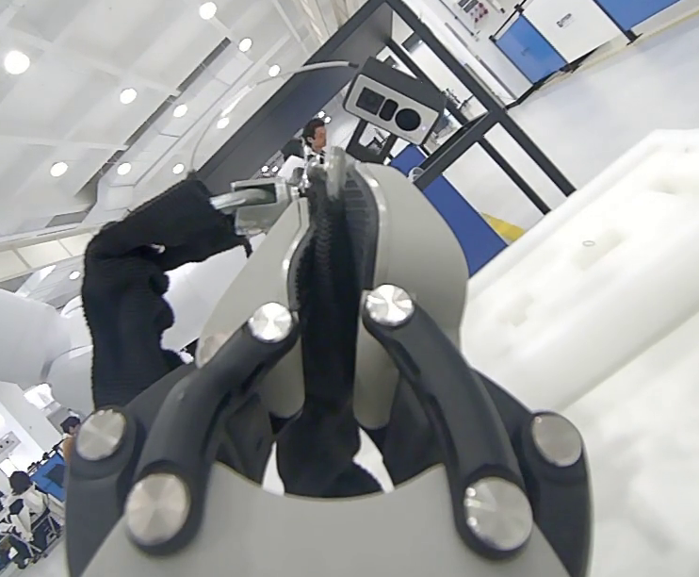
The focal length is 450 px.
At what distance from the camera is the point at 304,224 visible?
112 millimetres

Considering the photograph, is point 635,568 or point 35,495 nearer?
point 635,568

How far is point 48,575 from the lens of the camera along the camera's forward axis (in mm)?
4072

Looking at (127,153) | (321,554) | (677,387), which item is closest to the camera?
(321,554)

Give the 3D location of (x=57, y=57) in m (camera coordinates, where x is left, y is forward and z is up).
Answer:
(2.985, 4.090, 2.285)

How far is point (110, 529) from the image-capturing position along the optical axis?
2.66 inches

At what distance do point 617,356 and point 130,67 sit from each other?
605.8cm

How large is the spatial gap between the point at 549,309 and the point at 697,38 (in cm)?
357.8

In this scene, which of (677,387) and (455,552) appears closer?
(455,552)

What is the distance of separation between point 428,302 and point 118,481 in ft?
0.207

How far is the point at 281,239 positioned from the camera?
10.9 centimetres

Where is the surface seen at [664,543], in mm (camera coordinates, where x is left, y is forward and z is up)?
(-145, 227, -118)

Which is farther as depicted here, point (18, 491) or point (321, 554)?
point (18, 491)

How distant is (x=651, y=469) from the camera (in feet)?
0.847

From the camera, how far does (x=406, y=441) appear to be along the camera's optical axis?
88 millimetres

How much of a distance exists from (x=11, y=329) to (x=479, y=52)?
15.309 ft

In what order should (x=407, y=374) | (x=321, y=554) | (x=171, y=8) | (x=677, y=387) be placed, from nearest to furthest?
(x=321, y=554)
(x=407, y=374)
(x=677, y=387)
(x=171, y=8)

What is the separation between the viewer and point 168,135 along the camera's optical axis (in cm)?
635.0

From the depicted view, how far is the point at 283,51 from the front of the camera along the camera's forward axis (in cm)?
630.2

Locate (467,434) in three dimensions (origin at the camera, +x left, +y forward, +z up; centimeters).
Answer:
(-1.7, 7.2, -2.1)

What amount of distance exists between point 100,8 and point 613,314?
207.63 inches

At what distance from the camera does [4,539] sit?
4515 mm

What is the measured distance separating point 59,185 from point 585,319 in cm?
709.8
